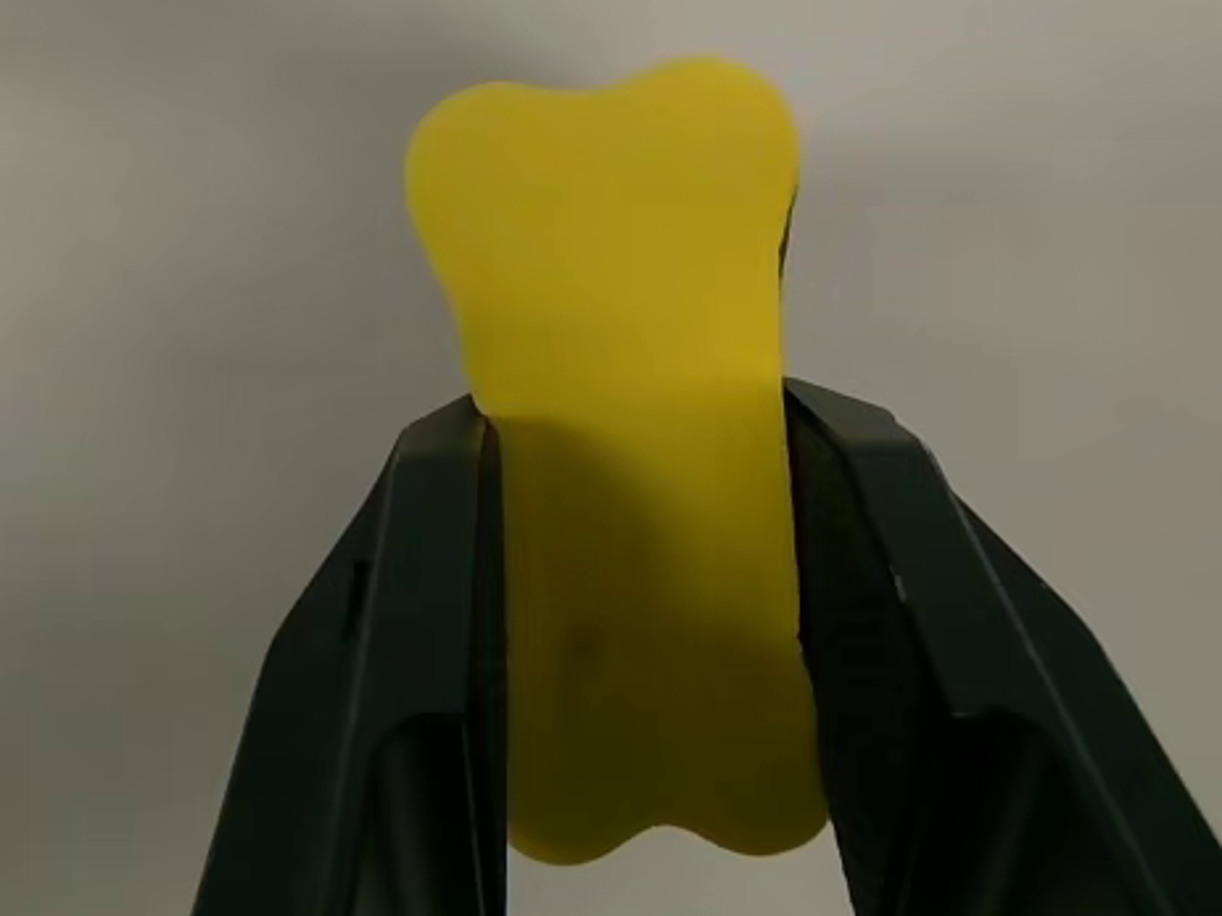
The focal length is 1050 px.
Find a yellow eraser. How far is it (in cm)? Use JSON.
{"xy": [603, 228], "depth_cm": 9.0}
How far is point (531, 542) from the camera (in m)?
0.087
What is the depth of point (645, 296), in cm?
8.9
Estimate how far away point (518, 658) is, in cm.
8.5
